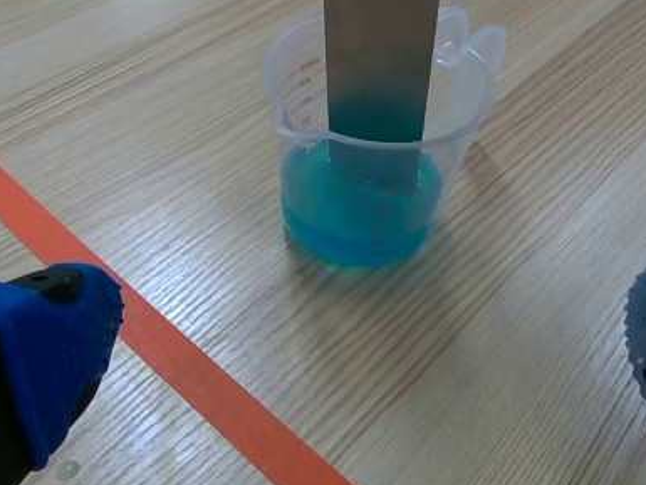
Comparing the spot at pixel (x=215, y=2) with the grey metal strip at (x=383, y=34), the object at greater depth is the spot at pixel (x=215, y=2).
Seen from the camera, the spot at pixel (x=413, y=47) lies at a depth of 24.2 centimeters.
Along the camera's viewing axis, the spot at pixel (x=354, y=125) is 27.6 centimeters out.
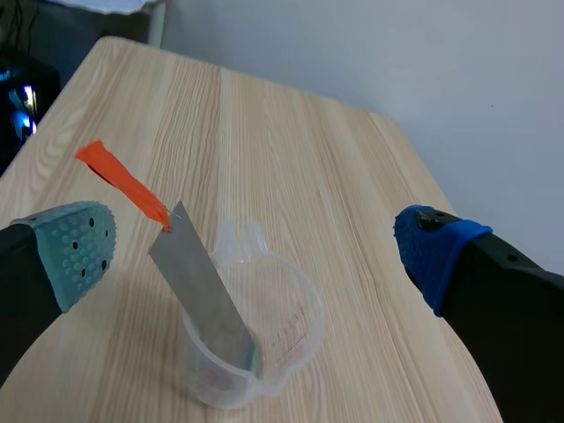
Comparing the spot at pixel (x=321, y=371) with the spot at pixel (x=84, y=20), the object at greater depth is the spot at pixel (x=84, y=20).
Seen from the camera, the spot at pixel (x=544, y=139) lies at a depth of 65.9 centimeters.
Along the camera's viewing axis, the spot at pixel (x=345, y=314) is 34.6 centimeters out.
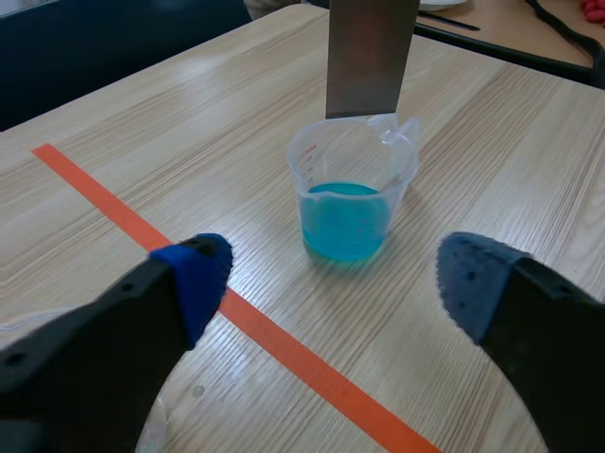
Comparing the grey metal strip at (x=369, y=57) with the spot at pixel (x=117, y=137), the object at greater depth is the spot at pixel (x=117, y=137).
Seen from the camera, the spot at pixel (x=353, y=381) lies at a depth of 24.7 centimeters.
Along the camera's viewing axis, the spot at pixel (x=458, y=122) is 44.2 centimeters out.
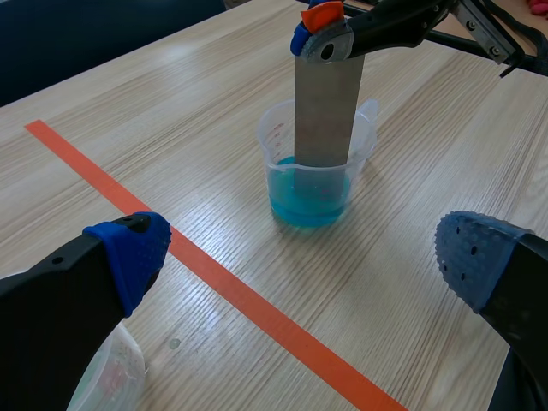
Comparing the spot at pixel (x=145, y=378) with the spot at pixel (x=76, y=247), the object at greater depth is the spot at pixel (x=145, y=378).
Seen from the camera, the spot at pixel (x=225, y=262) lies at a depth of 28.8 centimeters.
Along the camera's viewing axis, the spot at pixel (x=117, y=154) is 37.5 centimeters out.
